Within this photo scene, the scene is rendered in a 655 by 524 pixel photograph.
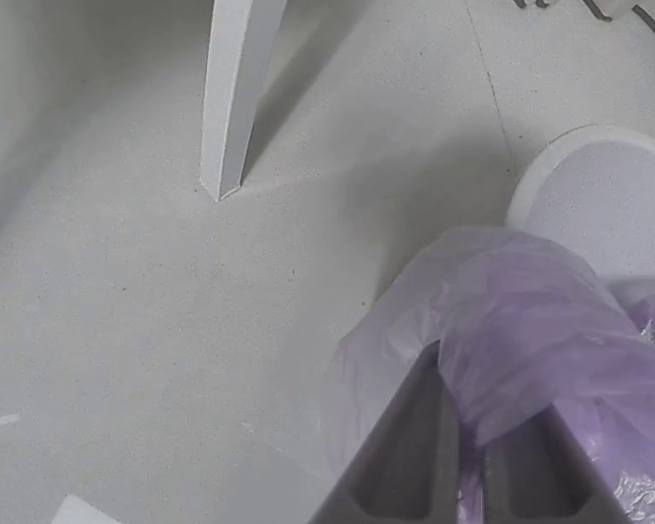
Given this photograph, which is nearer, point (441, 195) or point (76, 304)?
point (76, 304)

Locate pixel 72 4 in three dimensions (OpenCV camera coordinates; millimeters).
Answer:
(-279, -235, 391)

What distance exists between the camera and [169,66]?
0.407 m

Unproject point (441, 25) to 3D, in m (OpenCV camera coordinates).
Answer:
(0.145, -0.315, 0.524)

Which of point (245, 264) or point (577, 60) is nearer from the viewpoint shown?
point (245, 264)

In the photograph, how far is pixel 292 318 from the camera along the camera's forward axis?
0.385m

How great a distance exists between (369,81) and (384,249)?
0.634ft

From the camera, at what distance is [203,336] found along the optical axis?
36.4 cm

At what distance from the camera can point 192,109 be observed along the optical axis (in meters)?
0.403

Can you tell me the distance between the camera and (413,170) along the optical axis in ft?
1.483

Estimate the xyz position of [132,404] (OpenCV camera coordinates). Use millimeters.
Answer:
(-145, 109, 338)

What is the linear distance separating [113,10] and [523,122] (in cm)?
50.5

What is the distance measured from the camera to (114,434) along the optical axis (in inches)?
12.99

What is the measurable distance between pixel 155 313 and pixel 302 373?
0.401 feet

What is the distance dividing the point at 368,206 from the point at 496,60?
31.2 cm

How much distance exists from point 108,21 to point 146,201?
7.73 inches

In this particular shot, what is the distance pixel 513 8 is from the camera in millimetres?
583

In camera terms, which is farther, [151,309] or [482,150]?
[482,150]

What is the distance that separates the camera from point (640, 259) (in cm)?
27.1

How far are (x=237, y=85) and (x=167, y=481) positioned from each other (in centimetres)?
28.2

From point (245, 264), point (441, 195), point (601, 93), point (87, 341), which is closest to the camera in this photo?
point (87, 341)

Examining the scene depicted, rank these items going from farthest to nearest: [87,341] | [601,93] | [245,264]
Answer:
1. [601,93]
2. [245,264]
3. [87,341]

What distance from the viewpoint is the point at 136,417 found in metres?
0.337
